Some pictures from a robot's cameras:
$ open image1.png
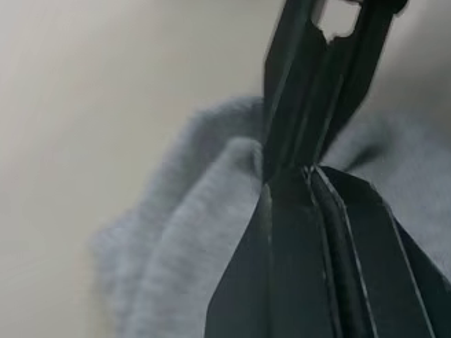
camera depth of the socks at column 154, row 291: 11 centimeters
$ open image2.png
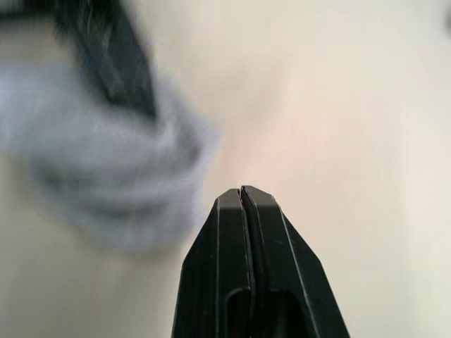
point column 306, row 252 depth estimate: 6 centimeters
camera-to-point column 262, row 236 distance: 6 centimeters
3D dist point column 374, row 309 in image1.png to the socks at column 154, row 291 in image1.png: 6 centimeters
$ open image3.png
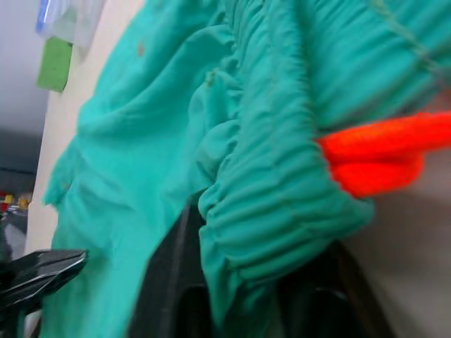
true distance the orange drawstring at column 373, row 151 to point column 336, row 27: 3 centimeters
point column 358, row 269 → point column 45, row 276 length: 20 centimeters
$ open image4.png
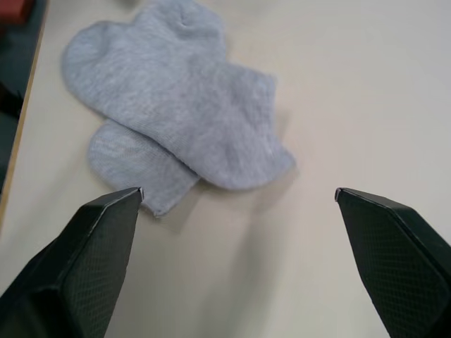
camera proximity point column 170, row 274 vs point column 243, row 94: point column 170, row 274
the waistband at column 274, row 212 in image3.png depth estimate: 6 centimeters
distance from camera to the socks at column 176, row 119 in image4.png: 17 centimeters
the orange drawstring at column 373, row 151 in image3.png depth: 5 centimeters
